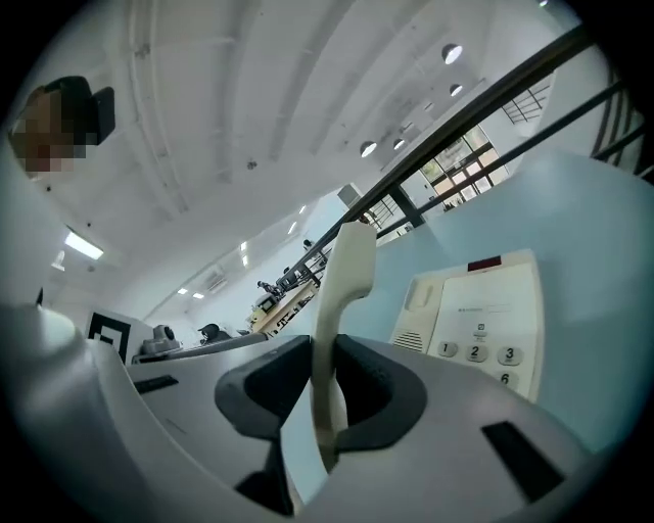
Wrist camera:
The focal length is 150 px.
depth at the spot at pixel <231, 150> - 2760 millimetres
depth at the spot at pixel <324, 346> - 102 millimetres
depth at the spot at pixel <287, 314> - 1572 millimetres
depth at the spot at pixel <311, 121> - 3446 millimetres
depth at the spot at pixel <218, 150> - 2502 millimetres
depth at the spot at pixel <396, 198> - 742 millimetres
